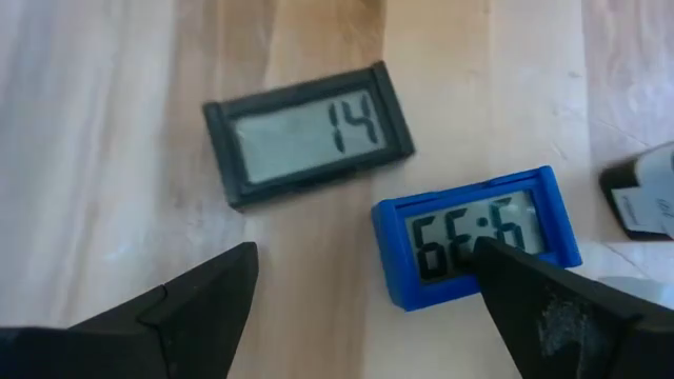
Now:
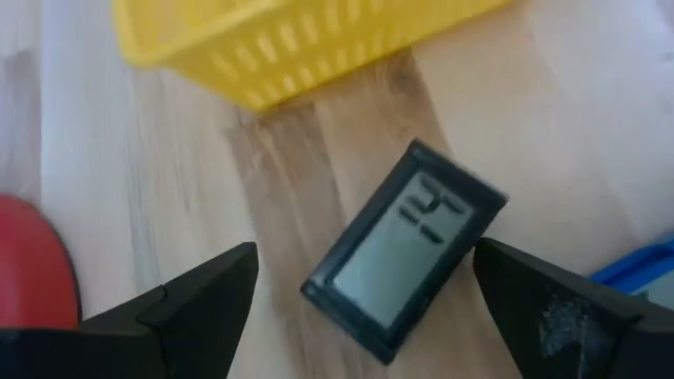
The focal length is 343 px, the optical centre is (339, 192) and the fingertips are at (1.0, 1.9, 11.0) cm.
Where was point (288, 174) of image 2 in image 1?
[225, 26]
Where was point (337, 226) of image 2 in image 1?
[255, 87]
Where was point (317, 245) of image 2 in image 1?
[227, 95]
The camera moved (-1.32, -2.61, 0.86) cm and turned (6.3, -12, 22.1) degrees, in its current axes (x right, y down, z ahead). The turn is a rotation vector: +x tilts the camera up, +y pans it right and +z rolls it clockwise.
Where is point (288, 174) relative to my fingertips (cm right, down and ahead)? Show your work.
Match in image 1: (225, 26)
Lens distortion: small
Without the rotation = (225, 26) rotated by (-6.3, 12, -22.1) degrees = (260, 114)
Disparity in y = 114 - 174 = -60 px
Pixels from centre = 114 - 192 = -78 px
Depth = (focal length × move down - pixels from centre × move ahead) / disparity = (343 × (-2.61) - (-78) × 0.86) / (-60) = (-895.23 - (-67.08)) / (-60) = -828.15 / (-60) = 13.8 cm
Right of the camera = (x - centre x) × depth / focal length = (288 - 339) × 13.8 / 343 = -2.1 cm
Down from the camera = (y - centre y) × depth / focal length = (174 - 192) × 13.8 / 343 = -0.7 cm
From the fingertips = (right, down, depth) - fingertips = (-2.1, -0.7, 13.8) - (1.0, 1.9, 11.0) = (-3.1, -2.6, 2.8) cm
Between the fingers? no
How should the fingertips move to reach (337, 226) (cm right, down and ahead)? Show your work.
Match in image 1: (255, 87)
Lens distortion: small
Without the rotation = (255, 87) rotated by (-6.3, 12, -22.1) degrees = (304, 153)
Disparity in y = 153 - 226 = -73 px
Pixels from centre = 153 - 192 = -39 px
Depth = (focal length × move down - pixels from centre × move ahead) / disparity = (343 × (-2.61) - (-39) × 0.86) / (-73) = (-895.23 - (-33.54)) / (-73) = -861.69 / (-73) = 11.8 cm
Right of the camera = (x - centre x) × depth / focal length = (337 - 339) × 11.8 / 343 = -0.1 cm
Down from the camera = (y - centre y) × depth / focal length = (226 - 192) × 11.8 / 343 = 1.2 cm
From the fingertips = (right, down, depth) - fingertips = (-0.1, 1.2, 11.8) - (1.0, 1.9, 11.0) = (-1.1, -0.7, 0.8) cm
Between the fingers? maybe
